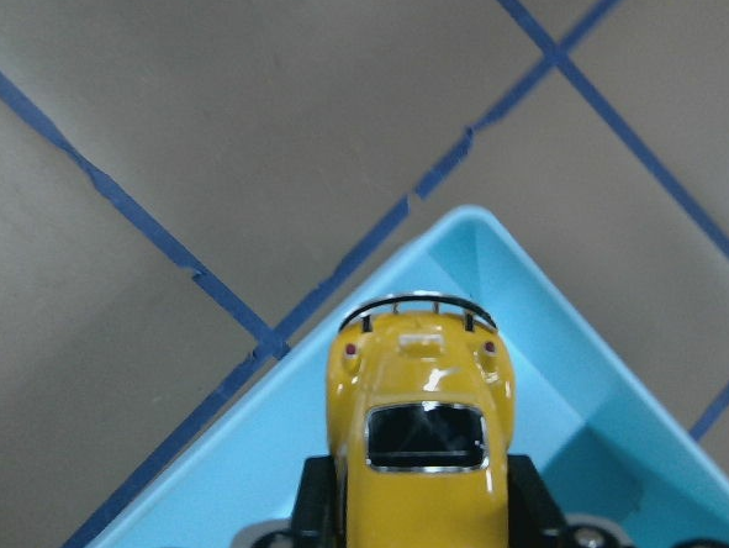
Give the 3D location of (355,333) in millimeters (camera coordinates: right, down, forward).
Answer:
(-2, 17, 159)

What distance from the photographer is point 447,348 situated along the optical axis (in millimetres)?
149

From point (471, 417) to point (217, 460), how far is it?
216 mm

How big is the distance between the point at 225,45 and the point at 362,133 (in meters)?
0.09

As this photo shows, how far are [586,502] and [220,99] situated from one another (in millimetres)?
318

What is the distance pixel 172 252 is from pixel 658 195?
288mm

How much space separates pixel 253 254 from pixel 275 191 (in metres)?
0.04

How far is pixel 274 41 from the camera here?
316 mm

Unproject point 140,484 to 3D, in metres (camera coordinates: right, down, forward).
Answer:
(-0.123, 0.115, 0.313)

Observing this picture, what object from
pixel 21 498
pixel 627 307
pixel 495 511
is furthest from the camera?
pixel 627 307

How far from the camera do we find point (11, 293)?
30.5 centimetres

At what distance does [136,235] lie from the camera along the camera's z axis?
0.31 metres

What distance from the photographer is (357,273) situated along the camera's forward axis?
0.32 meters

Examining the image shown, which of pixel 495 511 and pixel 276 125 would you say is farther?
pixel 276 125

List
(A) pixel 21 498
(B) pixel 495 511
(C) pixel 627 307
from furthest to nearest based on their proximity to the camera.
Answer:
1. (C) pixel 627 307
2. (A) pixel 21 498
3. (B) pixel 495 511

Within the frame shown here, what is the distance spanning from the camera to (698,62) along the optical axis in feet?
1.13

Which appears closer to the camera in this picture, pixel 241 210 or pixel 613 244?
pixel 241 210

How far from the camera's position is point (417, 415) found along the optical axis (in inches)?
5.44

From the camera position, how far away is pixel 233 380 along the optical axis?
317 mm

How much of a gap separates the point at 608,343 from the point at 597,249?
2.27 inches

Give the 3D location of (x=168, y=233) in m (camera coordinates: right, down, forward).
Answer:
(-0.107, -0.022, 0.313)

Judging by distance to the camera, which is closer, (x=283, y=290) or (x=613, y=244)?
(x=283, y=290)

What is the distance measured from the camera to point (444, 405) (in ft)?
0.46
